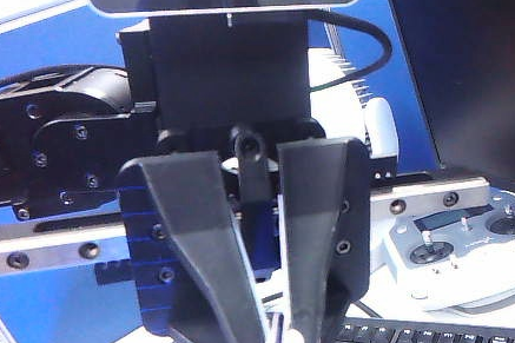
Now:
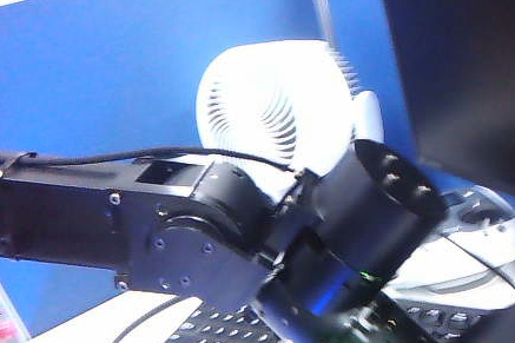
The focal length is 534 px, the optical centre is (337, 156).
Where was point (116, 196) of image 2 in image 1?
moved
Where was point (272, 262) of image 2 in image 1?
moved
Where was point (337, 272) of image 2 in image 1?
moved
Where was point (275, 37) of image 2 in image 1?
hidden
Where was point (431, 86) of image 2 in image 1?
[447, 87]
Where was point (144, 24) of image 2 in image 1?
hidden
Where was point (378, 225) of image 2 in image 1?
moved
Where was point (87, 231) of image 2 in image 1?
moved
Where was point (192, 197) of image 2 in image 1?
moved
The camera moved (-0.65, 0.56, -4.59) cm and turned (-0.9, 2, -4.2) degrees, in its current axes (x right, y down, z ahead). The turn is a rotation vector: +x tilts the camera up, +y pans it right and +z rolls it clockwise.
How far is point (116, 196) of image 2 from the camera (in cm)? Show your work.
In image 1: it moved, so can't triangulate
Depth: about 26.2 cm
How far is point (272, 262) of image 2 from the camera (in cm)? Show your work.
In image 1: it moved, so can't triangulate
Depth: about 26.7 cm
